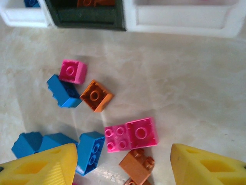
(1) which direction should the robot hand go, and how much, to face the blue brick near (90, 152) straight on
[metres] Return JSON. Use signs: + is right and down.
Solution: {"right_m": -0.040, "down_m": 0.071}
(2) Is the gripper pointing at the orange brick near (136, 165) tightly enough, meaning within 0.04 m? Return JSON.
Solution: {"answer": false}
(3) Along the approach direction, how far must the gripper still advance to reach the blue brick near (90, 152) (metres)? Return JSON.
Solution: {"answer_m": 0.066}
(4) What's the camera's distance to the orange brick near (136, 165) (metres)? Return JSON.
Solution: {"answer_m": 0.162}
